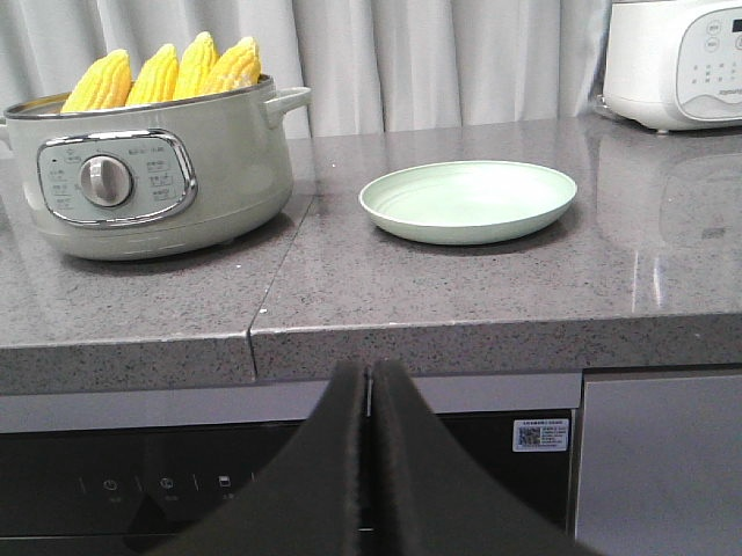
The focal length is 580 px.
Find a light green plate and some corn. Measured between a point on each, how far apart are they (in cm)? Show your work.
Light green plate: pixel (466, 200), depth ≈ 56.8 cm
Corn: pixel (164, 75), depth ≈ 60.0 cm
Gap across the image ≈ 33.6 cm
Depth gap = 60.0 − 56.8 = 3.2 cm
Total distance = √(gap across the image² + depth gap²) = √(33.6² + 3.2²) = 33.8 cm
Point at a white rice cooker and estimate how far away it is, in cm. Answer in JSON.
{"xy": [678, 59], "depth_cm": 69.4}
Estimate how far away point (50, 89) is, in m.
0.96
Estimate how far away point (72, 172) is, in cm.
44.7
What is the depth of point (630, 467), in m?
0.43
